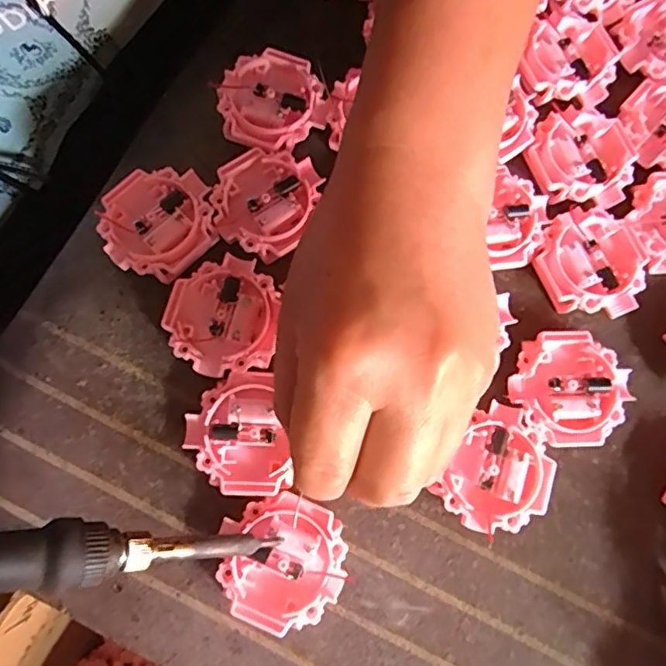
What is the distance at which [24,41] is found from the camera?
257 mm

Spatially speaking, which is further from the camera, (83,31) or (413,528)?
(83,31)

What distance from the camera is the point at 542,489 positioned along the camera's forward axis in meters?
0.244

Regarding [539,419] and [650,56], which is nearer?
[539,419]

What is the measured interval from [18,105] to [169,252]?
0.421 ft

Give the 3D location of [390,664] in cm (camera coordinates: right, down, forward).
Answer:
(2.5, 14.1, 23.7)

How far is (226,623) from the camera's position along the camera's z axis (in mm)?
236

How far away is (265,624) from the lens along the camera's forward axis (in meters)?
0.225

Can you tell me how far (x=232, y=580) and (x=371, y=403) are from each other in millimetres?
117

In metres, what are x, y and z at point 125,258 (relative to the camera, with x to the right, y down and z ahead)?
(-0.096, -0.035, 0.258)

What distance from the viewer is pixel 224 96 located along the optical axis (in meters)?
0.276

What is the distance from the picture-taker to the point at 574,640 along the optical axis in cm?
24.4

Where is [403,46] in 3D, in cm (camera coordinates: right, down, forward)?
(2.5, -10.0, 19.5)

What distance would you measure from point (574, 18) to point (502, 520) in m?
0.265

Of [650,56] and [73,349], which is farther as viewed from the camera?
[650,56]

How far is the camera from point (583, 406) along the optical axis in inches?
9.93

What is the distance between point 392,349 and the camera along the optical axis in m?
0.159

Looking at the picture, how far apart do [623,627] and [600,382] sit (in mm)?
108

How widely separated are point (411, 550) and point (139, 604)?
0.119 meters

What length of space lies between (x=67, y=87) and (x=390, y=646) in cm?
32.9

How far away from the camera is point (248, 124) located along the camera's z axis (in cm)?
27.2
